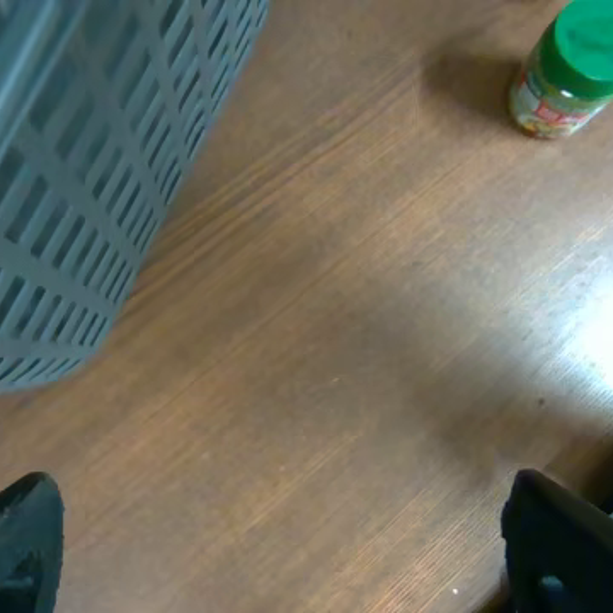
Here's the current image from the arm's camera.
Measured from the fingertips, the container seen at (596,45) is 383 millimetres away.
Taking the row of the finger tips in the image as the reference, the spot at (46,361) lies above it.
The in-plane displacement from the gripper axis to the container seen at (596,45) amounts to 190 millimetres to the right and 69 millimetres up.
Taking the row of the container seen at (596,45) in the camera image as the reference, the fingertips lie below it.
